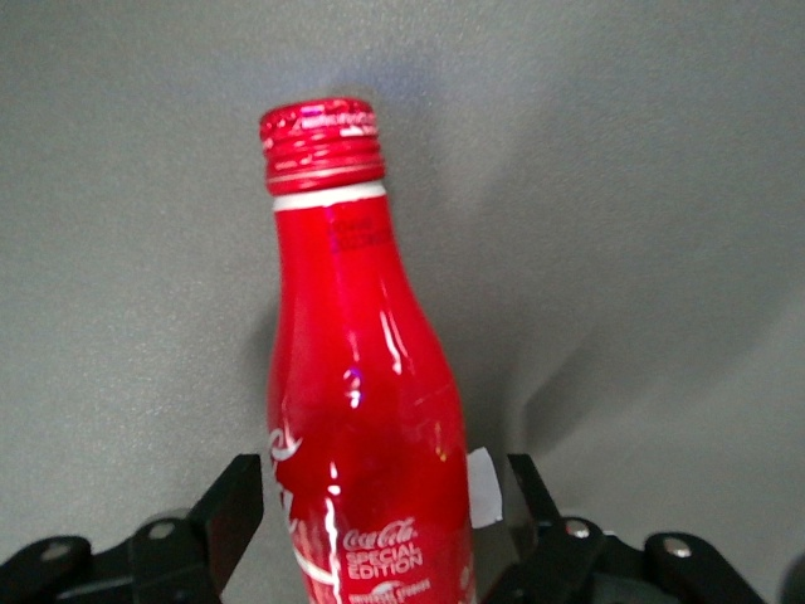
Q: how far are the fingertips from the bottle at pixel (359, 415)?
Something like 5.9cm.
